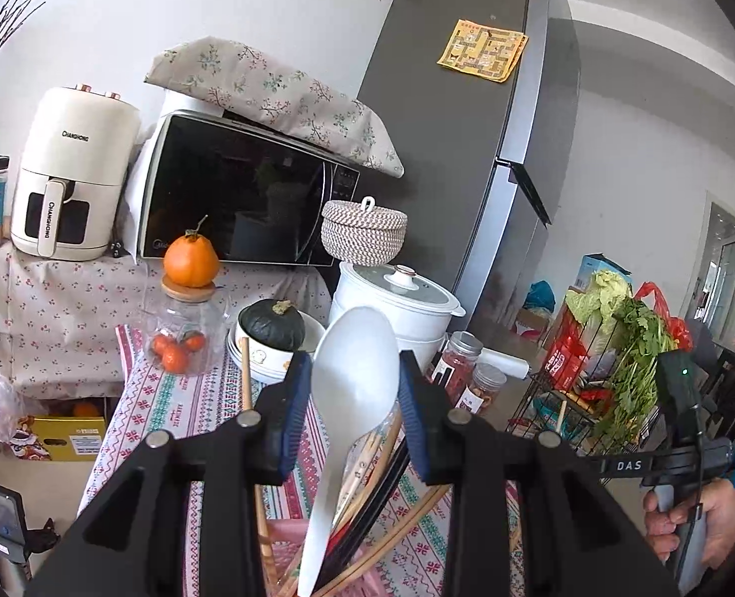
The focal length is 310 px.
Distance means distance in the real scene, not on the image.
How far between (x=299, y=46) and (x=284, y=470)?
103.2 centimetres

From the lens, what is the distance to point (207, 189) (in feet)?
1.473

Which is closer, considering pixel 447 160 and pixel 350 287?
pixel 350 287

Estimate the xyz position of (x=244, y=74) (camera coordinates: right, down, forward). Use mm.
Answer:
(-196, -362, 372)

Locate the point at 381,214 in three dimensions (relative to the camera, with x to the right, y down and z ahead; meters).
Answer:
(0.025, -0.149, 0.530)

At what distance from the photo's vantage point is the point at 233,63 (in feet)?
1.135

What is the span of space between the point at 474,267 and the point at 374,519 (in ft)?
2.096

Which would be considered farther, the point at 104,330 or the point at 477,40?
the point at 477,40

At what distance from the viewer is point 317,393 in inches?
4.93

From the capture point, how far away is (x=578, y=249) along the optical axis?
93.08 inches

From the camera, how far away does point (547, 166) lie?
2.668ft

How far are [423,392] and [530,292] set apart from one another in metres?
2.825

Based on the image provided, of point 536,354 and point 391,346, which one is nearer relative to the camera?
point 391,346

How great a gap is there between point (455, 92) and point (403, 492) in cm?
90.8

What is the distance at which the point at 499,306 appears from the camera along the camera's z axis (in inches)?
37.31

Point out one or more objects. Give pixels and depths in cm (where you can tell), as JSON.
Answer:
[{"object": "white plastic spoon", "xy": [351, 393]}, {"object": "pink utensil basket", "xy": [361, 593]}, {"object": "orange", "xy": [190, 260], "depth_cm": 35.2}]

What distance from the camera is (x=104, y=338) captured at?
0.405 metres

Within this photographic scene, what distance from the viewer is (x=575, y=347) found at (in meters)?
0.502
